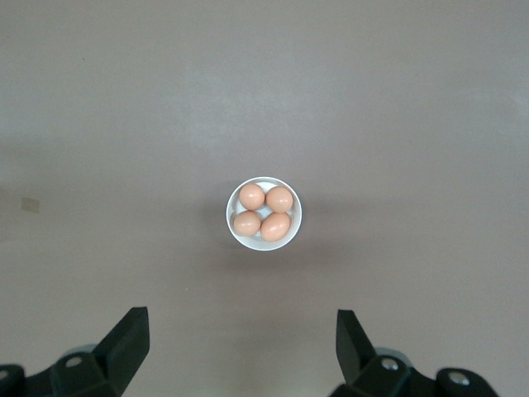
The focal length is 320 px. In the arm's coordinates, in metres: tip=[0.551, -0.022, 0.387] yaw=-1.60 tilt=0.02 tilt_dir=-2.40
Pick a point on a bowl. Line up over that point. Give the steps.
Bowl: pixel (254, 241)
Going straight down, the gripper lands at: (255, 209)
Gap right in the image ≈ -0.002 m
Gap up in the image ≈ -0.055 m
Image right, in the arm's axes = (cos(yaw), sin(yaw)) = (cos(-1.60), sin(-1.60)) = (-0.029, -1.000)
Image up, in the arm's axes = (-sin(yaw), cos(yaw)) = (1.000, -0.029)
Move = gap right * image right + gap up * image up = -0.002 * (-0.029, -1.000) + (-0.055) * (1.000, -0.029) = (-0.055, 0.004) m
Target = tip + move = (0.551, -0.022) + (-0.055, 0.004) = (0.496, -0.018) m
Distance to move = sqrt((-0.055)^2 + 0.004^2) = 0.055 m
Lined up already (within 0.02 m)? 0.055 >= 0.02, so no
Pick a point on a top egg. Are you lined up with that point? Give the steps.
Top egg: pixel (250, 194)
Going straight down, the gripper lands at: (255, 209)
Gap right in the image ≈ -0.007 m
Gap up in the image ≈ 0.025 m
Image right, in the arm's axes = (cos(yaw), sin(yaw)) = (cos(-1.60), sin(-1.60)) = (-0.029, -1.000)
Image up, in the arm's axes = (-sin(yaw), cos(yaw)) = (1.000, -0.029)
Move = gap right * image right + gap up * image up = -0.007 * (-0.029, -1.000) + 0.025 * (1.000, -0.029) = (0.025, 0.006) m
Target = tip + move = (0.551, -0.022) + (0.025, 0.006) = (0.576, -0.016) m
Distance to move = sqrt(0.025^2 + 0.006^2) = 0.026 m
Lined up (within 0.02 m)? 0.026 >= 0.02, so no
